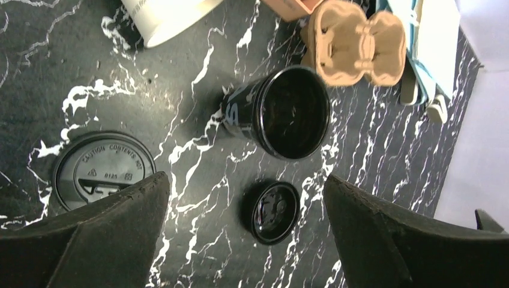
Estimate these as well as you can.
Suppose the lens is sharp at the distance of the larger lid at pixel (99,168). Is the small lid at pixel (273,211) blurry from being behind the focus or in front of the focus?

behind the focus

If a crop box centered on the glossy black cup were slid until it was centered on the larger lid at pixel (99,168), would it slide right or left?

left

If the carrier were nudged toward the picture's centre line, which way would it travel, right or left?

left

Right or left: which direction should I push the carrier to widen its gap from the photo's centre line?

right

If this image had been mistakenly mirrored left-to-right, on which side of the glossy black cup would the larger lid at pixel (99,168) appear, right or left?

right

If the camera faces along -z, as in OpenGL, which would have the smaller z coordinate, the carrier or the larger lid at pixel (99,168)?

the carrier

